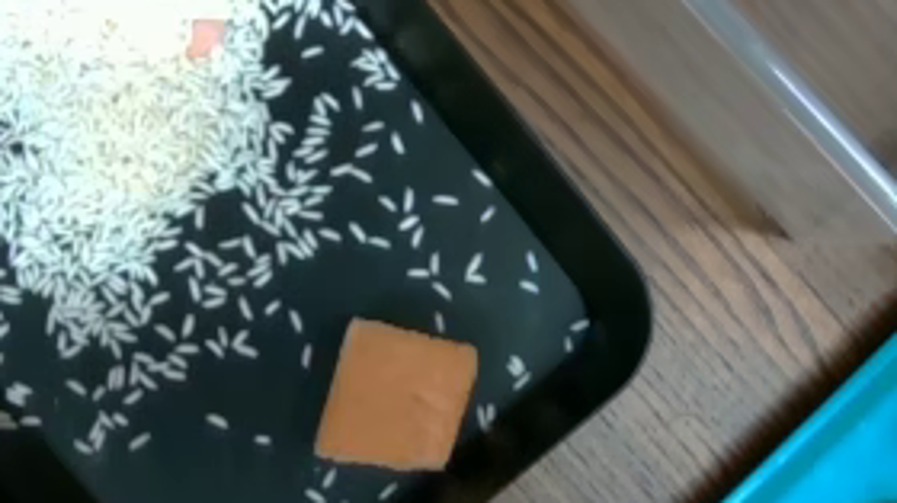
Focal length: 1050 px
Q1. Give me the width of the orange food cube near (408, 370), please. In cm, please. Digits only.
A1. 3.7

Q2. Where along the depth axis is the orange food cube near (408, 370), counting from the camera (cm)? Digits only.
A2. 28.5

